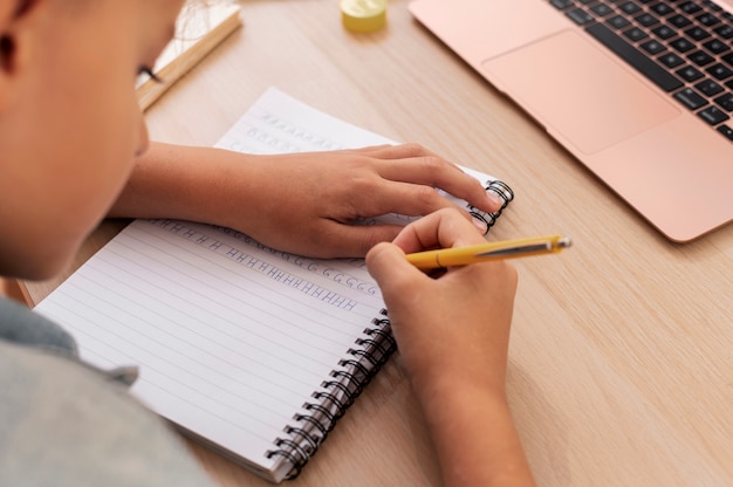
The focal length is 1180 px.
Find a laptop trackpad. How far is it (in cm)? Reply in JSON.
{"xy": [580, 91], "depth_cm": 70.2}
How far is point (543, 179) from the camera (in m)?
0.660
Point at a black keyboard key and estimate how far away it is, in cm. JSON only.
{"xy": [635, 57], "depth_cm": 71.9}
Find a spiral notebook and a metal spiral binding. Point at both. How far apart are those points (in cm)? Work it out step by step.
Spiral notebook: pixel (237, 317), depth ≈ 58.6 cm
Metal spiral binding: pixel (335, 396), depth ≈ 55.0 cm
Offset across the image ≈ 6.0 cm
Depth offset = 58.6 − 55.0 = 3.6 cm
Distance = √(offset across the image² + depth offset²) = √(6.0² + 3.6²) = 7.0 cm
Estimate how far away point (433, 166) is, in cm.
63.1
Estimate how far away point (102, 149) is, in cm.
48.7
